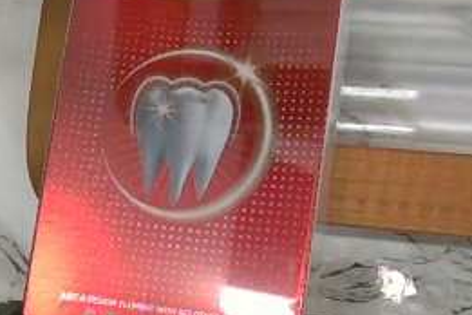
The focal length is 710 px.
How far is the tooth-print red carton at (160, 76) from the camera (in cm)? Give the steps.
Actual size ≈ 5.5 cm
Edges: (63, 63), (330, 100)
Size in pixels = sqrt((330 - 63)^2 + (100 - 63)^2) = 270 px
Depth = focal length * actual size / size in pixels = 710 * 5.5 / 270 = 14.5 cm
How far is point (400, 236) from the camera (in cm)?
19.4
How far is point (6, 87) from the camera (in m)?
0.217
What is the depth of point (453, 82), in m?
0.193
